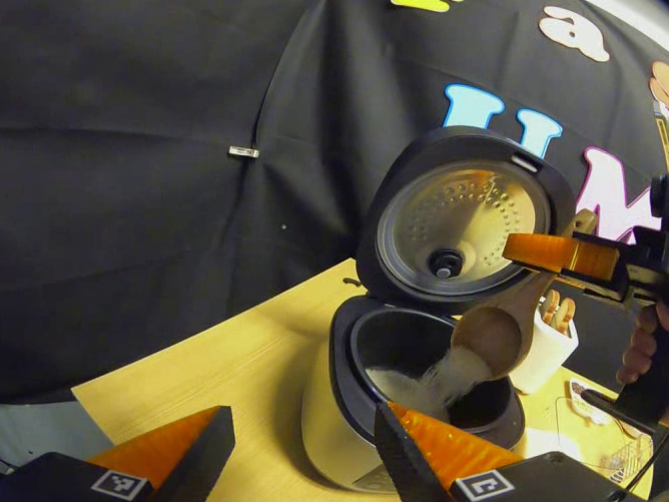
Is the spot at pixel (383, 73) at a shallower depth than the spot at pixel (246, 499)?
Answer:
No
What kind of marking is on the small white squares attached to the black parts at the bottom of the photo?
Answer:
They have black-and-white square patterns, like printed tracking tags.
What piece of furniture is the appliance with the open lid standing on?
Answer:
It is standing on a light wooden table.
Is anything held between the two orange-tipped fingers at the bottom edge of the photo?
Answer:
No, there is nothing held between those two fingers.
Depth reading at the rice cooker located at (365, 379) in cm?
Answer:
Approximately 24.7 cm
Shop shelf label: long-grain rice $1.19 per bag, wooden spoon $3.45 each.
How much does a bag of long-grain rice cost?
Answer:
$1.19 per bag
